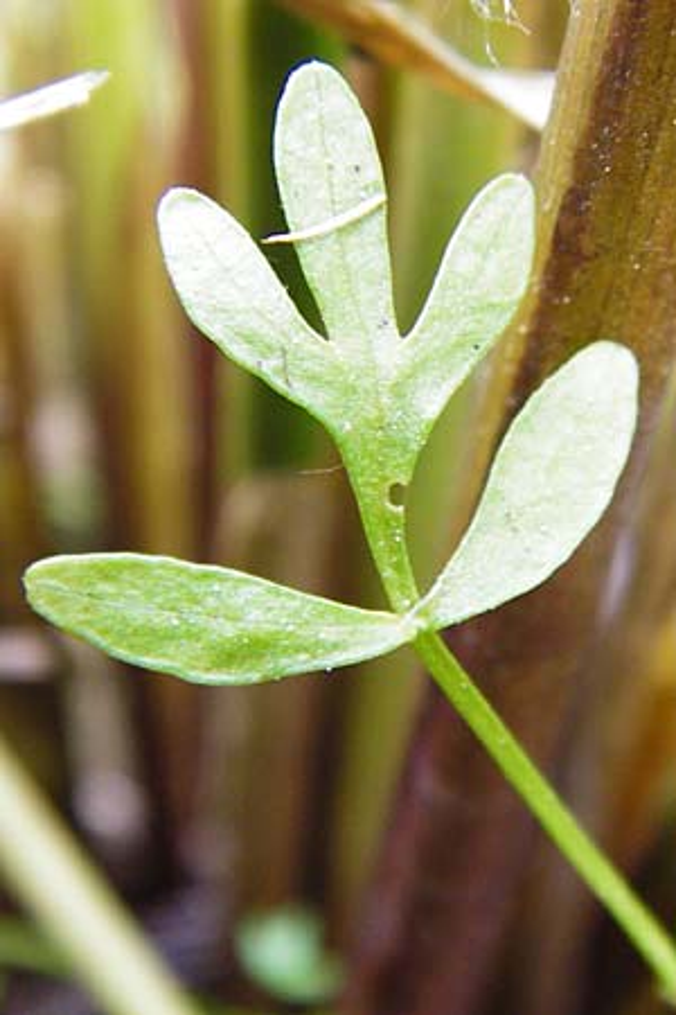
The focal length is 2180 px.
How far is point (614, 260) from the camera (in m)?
0.103
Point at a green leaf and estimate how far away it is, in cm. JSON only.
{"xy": [350, 294], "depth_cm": 9.0}
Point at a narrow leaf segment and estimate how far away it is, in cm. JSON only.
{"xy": [206, 616], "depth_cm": 8.9}
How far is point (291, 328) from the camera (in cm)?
9.0
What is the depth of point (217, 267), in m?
0.087
